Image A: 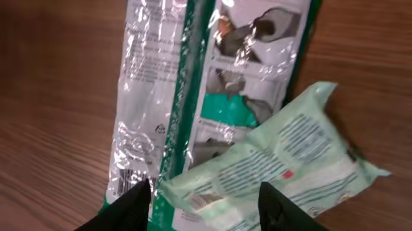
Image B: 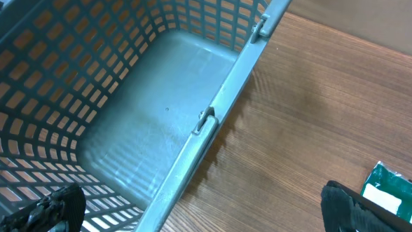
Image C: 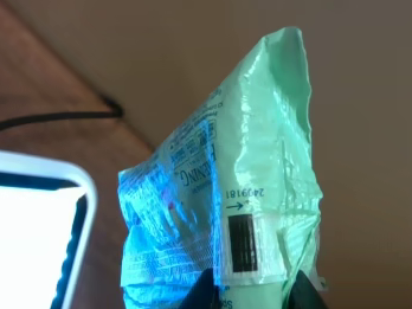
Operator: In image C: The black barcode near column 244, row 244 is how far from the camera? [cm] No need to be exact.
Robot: 8
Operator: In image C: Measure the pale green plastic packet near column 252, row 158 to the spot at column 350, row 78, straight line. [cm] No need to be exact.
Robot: 18
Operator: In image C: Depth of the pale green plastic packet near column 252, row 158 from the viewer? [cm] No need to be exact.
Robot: 8
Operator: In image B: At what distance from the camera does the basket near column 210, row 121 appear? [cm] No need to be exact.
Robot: 19
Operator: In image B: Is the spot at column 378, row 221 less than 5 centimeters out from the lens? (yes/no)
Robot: no
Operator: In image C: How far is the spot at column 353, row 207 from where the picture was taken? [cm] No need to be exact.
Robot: 36
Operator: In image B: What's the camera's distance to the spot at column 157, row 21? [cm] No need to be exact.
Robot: 49
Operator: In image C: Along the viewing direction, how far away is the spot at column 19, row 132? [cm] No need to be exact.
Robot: 27
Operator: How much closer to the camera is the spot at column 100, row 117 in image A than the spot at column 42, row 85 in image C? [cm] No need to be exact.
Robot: 9
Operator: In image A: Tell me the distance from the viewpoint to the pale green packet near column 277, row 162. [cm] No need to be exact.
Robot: 12
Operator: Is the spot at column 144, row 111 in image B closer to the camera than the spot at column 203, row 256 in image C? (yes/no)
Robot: no
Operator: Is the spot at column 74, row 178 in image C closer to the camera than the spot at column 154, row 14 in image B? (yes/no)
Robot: yes
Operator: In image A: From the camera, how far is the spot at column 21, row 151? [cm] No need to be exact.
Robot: 25
